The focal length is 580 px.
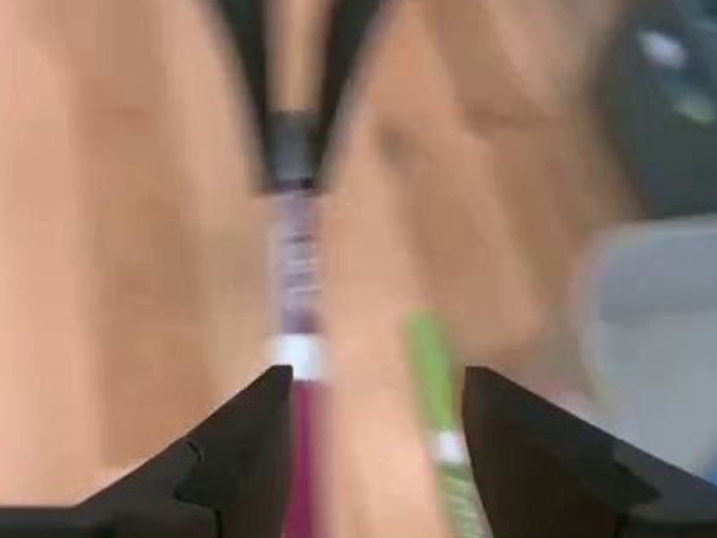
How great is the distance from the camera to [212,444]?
7.2 cm

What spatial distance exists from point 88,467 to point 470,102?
0.746ft

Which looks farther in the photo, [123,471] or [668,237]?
[123,471]

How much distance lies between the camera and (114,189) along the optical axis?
0.799 feet

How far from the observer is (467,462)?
0.707ft

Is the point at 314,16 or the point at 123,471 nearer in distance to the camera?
the point at 123,471

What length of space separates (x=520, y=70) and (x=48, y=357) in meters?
0.250

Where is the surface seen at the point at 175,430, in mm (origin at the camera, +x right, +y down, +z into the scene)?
(-68, 60, 209)

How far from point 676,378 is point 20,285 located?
0.263m

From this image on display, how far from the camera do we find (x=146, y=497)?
0.189 ft

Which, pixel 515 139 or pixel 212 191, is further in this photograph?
pixel 515 139

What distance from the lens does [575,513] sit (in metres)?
0.068

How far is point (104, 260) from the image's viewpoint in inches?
9.08

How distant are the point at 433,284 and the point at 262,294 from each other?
71 millimetres

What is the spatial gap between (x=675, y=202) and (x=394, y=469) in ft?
0.519

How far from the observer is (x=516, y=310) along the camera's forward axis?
24.2cm

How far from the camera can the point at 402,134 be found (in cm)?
26.9

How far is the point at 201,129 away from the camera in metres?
0.259

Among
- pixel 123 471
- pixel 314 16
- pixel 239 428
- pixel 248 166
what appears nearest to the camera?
pixel 239 428

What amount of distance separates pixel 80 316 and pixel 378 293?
0.119m

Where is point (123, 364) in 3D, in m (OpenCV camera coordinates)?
(-0.090, 0.037, 0.216)

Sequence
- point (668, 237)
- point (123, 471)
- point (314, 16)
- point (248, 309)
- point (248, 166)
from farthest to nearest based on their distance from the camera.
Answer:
point (314, 16) → point (248, 166) → point (248, 309) → point (123, 471) → point (668, 237)

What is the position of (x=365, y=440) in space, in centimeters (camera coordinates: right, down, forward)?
(0.2, 6.4, 21.5)
